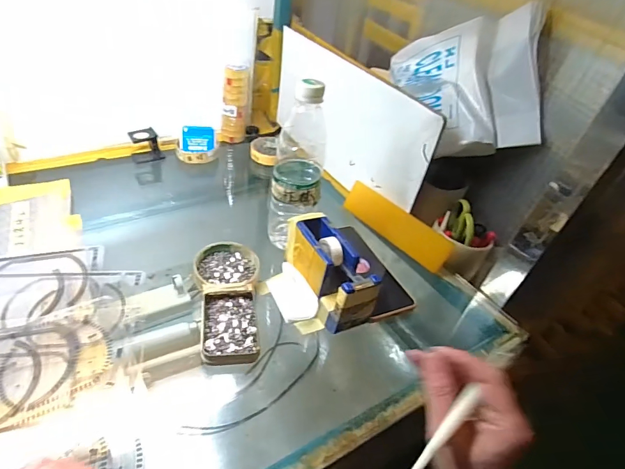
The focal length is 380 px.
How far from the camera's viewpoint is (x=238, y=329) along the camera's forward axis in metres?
0.41

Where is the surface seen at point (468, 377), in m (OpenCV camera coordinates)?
(0.120, 0.112, 0.310)

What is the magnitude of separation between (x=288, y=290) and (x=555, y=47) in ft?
1.46

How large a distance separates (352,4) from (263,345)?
0.74m

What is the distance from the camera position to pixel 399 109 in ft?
1.80

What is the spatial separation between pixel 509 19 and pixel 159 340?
25.23 inches

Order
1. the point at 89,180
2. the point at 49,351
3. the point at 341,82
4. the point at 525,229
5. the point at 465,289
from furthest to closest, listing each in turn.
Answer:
1. the point at 89,180
2. the point at 341,82
3. the point at 465,289
4. the point at 525,229
5. the point at 49,351

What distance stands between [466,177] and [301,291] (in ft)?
1.15

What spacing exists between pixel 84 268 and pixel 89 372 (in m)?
0.15

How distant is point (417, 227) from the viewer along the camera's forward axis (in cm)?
58.5

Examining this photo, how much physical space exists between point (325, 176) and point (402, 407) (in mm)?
437

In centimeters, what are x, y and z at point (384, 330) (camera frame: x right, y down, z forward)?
(12.3, 17.0, 68.7)

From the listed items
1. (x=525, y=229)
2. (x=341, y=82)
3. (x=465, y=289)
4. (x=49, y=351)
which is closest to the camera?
(x=49, y=351)

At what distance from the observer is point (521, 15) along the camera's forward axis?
50.4 centimetres

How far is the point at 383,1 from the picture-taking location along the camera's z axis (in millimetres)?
747

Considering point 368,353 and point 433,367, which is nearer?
point 433,367

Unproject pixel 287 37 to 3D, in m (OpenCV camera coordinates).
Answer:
(-0.052, -0.390, 0.749)

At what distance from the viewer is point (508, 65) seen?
519 mm

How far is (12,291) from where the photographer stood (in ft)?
1.30

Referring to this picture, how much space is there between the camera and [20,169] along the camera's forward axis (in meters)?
0.62

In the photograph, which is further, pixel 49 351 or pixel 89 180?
pixel 89 180

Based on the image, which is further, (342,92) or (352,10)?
(352,10)

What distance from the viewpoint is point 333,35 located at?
0.93 m
